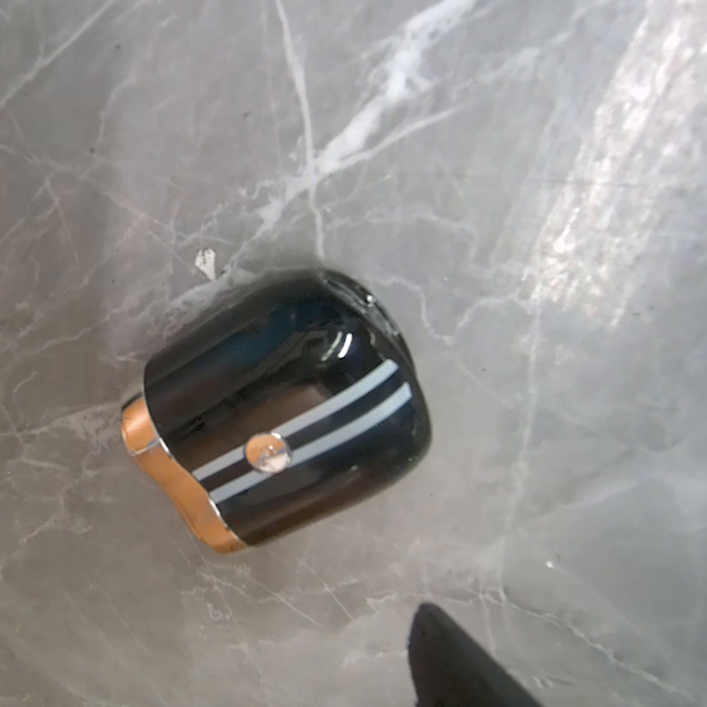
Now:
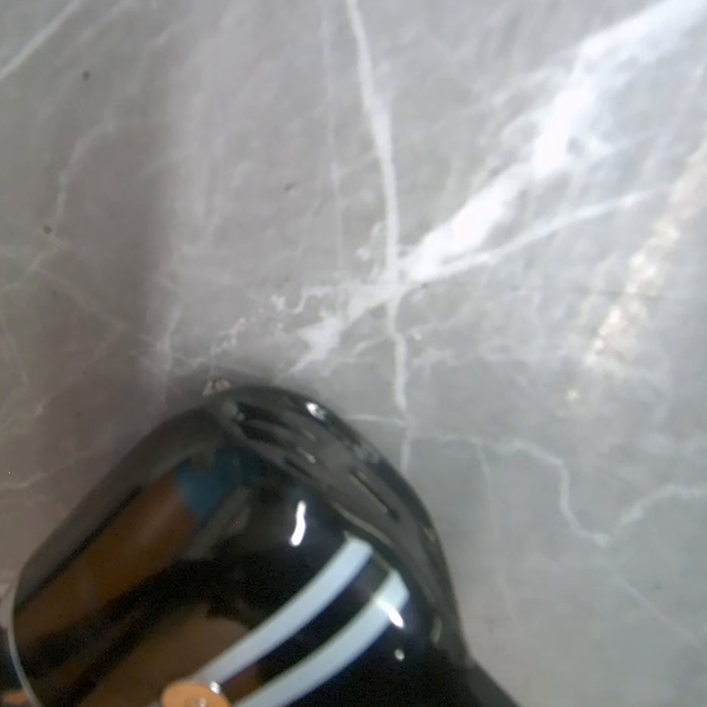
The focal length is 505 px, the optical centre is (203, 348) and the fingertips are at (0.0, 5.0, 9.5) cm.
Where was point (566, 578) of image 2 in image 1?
[429, 368]
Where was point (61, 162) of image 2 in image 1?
[101, 104]
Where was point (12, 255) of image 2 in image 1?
[68, 169]
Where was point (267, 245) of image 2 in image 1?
[234, 154]
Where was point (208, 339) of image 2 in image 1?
[198, 220]
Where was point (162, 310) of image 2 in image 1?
[168, 202]
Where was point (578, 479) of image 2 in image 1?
[430, 299]
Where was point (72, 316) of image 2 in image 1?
[109, 210]
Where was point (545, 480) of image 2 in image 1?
[411, 301]
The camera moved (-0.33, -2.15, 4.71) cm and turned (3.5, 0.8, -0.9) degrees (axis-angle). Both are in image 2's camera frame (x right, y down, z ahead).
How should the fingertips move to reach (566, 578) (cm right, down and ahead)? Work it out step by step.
Same point in image 1: (429, 368)
Lens distortion: small
Corrected for the turn = (429, 368) rotated by (-3.5, -0.8, 0.9) degrees = (421, 402)
Disparity in y = 402 - 578 = -176 px
Pixels from centre = 402 - 348 = 54 px
Depth = (focal length * move down - pixels from centre * move ahead) / disparity = (505 * (-2.15) - 54 * 4.71) / (-176) = (-1085.75 - 254.34) / (-176) = -1340.09 / (-176) = 7.6 cm
Right of the camera ~ 5.5 cm
Down from the camera ~ 3.3 cm
Offset = (right, down, depth) - fingertips = (5.5, 3.3, 7.6) - (0.0, 5.0, 9.5) = (5.5, -1.7, -1.9) cm
Would closing now pinch that exact spot? no
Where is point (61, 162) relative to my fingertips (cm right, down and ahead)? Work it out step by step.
Same point in image 1: (101, 104)
Lens distortion: small
Corrected for the turn = (101, 104) rotated by (-3.5, -0.8, 0.9) degrees = (100, 139)
Disparity in x = 100 - 61 = 39 px
Pixels from centre = 100 - 203 = -103 px
Depth = (focal length * move right - pixels from centre * move ahead) / disparity = (505 * (-0.33) - (-103) * 4.71) / 39 = (-166.65 - (-485.13)) / 39 = 318.48 / 39 = 8.2 cm
Right of the camera ~ -2.3 cm
Down from the camera ~ -2.8 cm
Offset = (right, down, depth) - fingertips = (-2.3, -2.8, 8.2) - (0.0, 5.0, 9.5) = (-2.3, -7.8, -1.3) cm
Would closing now pinch that exact spot? no
